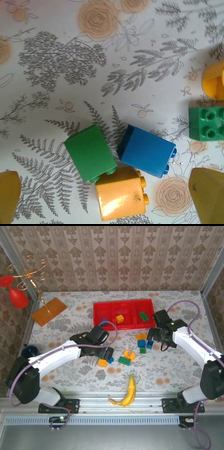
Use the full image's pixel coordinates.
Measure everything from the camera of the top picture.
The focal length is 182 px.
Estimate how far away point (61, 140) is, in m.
0.182
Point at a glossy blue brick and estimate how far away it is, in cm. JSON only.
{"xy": [146, 151], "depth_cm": 15.1}
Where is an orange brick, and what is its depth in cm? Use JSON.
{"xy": [120, 194], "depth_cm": 15.2}
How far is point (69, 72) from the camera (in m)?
0.181
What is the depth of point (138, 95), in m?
0.183
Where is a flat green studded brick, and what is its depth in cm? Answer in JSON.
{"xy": [219, 122], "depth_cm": 16.5}
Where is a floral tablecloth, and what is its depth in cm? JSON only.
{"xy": [43, 70], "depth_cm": 18.1}
